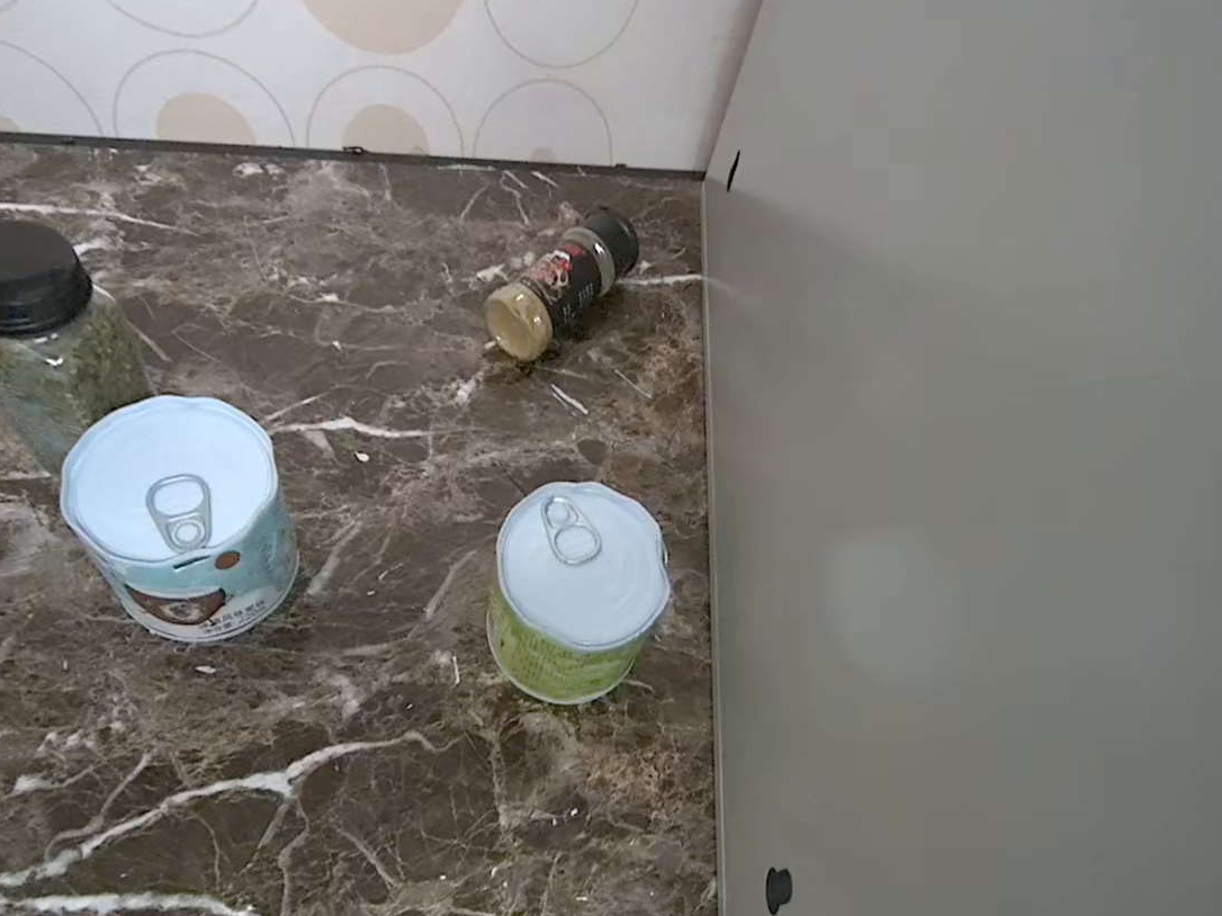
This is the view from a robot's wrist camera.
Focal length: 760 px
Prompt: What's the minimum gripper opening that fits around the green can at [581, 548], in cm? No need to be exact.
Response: around 7 cm

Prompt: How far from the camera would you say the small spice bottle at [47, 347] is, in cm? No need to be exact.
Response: around 28 cm

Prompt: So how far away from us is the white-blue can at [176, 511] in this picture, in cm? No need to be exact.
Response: around 29 cm

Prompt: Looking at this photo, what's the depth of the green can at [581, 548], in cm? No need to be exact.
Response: around 32 cm

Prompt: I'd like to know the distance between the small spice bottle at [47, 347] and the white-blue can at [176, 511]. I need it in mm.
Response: around 72 mm

